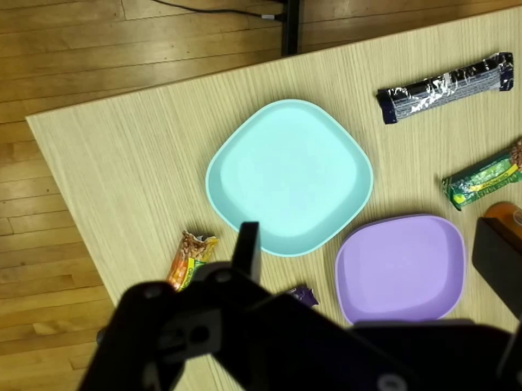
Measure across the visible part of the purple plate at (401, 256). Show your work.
True span: about 18.6 cm
Opposite edges: (335, 270), (465, 266)
Span in pixels = sqrt((465 - 335)^2 + (270 - 266)^2) = 130 px
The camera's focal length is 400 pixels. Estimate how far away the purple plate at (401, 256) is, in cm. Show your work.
Depth = focal length * true span / span in pixels = 400 * 18.6 / 130 = 57.2 cm
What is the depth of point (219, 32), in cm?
111.7
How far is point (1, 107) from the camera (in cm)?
114.5
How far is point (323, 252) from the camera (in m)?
0.57
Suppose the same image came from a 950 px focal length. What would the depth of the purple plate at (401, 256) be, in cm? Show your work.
Depth = focal length * true span / span in pixels = 950 * 18.6 / 130 = 135.9 cm
